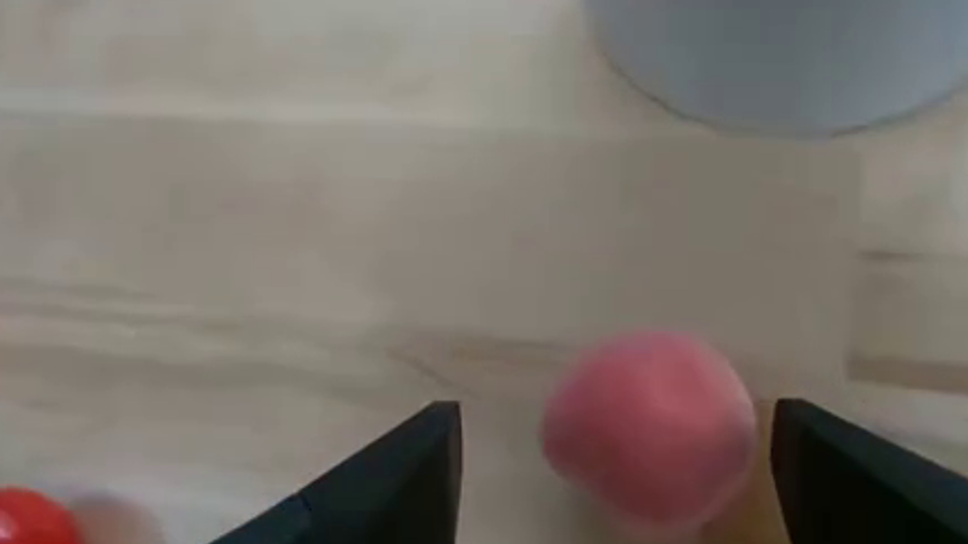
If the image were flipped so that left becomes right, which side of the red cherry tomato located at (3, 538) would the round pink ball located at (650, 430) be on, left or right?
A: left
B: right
A
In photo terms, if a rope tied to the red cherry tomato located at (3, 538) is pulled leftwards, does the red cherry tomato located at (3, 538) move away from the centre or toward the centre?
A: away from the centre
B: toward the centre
A
